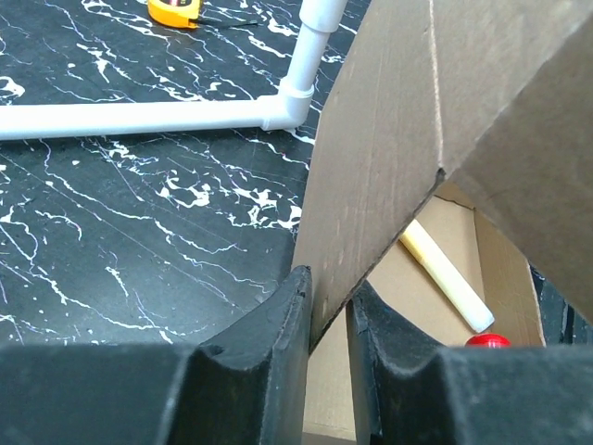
Does the claw lie to the right of the pale yellowish stick at 418,241 here?
Answer: no
would sliding the cardboard at 552,101 to the right take it further from the gripper?
Answer: yes
If a person carried the pale yellowish stick at 418,241 to the cardboard at 552,101, would they be moving it farther from the camera or closer to the camera?
Answer: closer
is the cardboard at 552,101 down or up from the pale yellowish stick at 418,241 in the photo? one word answer
Answer: up
